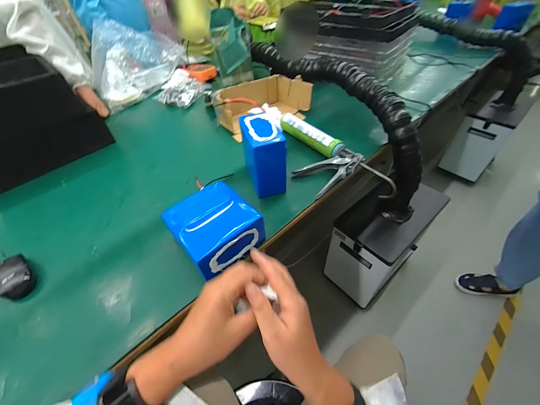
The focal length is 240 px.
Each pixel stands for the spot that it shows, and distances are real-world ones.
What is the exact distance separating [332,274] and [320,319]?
258 millimetres

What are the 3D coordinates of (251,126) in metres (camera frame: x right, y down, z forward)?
(-0.042, -0.168, 0.530)

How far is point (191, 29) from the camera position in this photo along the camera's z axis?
1466mm

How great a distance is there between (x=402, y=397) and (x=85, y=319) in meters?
0.633

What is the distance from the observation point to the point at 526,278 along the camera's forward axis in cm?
107.5

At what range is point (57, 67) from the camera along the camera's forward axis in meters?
0.827

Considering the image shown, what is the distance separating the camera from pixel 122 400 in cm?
22.5

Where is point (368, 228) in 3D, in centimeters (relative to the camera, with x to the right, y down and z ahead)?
(36.2, 9.6, 88.0)

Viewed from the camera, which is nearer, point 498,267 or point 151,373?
point 151,373

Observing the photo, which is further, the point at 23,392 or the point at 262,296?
the point at 23,392

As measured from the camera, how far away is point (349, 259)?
37.48 inches

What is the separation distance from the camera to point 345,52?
3.189 ft

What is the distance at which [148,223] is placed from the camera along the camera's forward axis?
56.1 centimetres

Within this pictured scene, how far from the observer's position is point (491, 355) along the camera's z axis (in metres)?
0.998

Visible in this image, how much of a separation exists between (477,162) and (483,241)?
1.701ft

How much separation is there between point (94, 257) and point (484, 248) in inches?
64.44

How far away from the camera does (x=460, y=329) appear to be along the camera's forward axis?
1013mm

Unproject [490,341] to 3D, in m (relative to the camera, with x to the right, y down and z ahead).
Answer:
(0.936, 0.591, 1.017)

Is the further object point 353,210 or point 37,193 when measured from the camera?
point 353,210

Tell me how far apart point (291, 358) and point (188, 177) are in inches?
21.52

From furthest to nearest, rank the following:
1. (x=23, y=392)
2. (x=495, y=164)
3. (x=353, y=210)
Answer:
(x=495, y=164) > (x=353, y=210) > (x=23, y=392)

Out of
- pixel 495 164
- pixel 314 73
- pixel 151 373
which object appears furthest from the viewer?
pixel 495 164

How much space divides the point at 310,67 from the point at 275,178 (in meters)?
0.515
